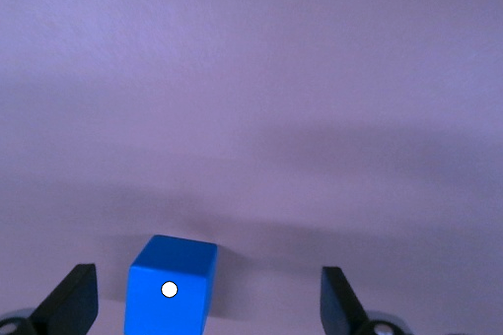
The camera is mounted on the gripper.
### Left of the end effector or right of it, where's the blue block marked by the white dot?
left

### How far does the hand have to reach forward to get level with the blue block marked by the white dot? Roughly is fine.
6 centimetres

